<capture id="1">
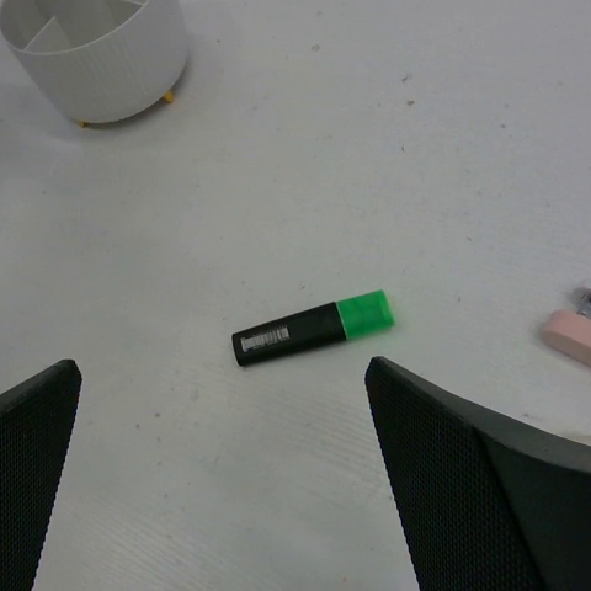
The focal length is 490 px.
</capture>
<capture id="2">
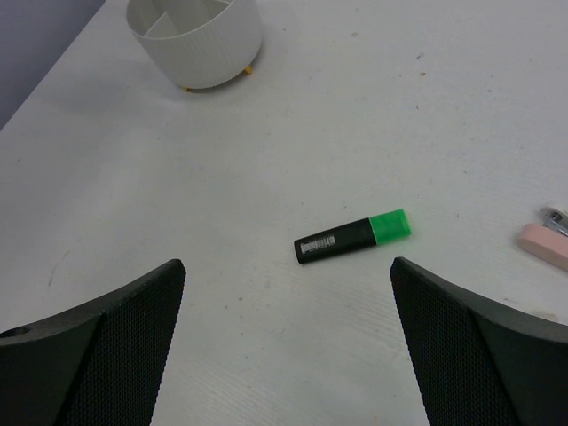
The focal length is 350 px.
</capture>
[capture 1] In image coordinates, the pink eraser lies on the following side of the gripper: right.
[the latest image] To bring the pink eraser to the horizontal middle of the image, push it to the left.
